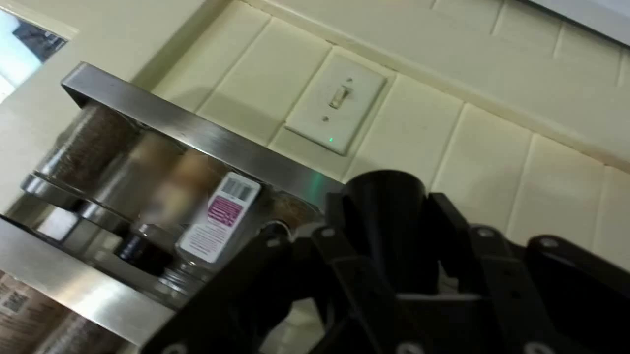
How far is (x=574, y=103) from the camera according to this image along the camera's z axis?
0.400m

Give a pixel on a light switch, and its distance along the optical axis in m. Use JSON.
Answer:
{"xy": [340, 100], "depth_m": 0.387}

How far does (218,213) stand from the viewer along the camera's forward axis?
273mm

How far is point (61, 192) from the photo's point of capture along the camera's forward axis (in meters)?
0.271

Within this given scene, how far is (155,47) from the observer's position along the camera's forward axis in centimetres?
37.0

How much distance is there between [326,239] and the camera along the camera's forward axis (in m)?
0.122

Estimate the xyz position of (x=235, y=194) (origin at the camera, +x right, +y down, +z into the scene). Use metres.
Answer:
(-0.064, 0.012, 0.280)

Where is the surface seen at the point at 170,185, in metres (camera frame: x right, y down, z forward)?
(-0.117, 0.005, 0.287)

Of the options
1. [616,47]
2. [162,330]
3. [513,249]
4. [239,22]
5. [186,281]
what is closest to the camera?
[162,330]

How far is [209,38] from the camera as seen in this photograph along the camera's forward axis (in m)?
0.408

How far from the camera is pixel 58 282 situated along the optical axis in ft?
0.695

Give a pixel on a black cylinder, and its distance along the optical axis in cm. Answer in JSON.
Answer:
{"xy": [389, 194], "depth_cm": 15.5}

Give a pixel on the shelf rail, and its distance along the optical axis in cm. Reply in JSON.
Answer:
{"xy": [197, 132], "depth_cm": 26.4}

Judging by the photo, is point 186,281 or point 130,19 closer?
point 186,281

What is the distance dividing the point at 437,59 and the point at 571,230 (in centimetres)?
22.5

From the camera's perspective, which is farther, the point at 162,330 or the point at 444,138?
the point at 444,138

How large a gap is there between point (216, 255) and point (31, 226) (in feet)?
0.571

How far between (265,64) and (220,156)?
183mm

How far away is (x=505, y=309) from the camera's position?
0.268ft

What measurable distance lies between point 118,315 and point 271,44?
318 mm
